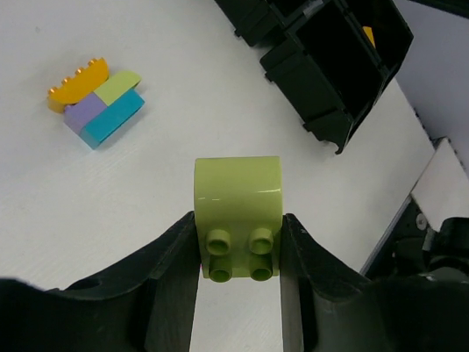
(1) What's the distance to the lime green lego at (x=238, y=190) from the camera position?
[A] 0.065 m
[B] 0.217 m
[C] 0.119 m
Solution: C
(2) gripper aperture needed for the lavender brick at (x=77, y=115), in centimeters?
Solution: 1.9 cm
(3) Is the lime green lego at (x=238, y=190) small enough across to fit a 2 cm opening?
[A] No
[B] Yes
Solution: A
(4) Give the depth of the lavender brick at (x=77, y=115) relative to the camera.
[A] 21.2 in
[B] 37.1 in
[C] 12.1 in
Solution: C
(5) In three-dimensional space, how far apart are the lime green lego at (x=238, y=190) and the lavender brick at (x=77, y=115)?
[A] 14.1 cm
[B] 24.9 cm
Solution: B
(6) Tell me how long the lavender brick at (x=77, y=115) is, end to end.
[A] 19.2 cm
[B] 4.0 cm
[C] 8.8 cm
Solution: B
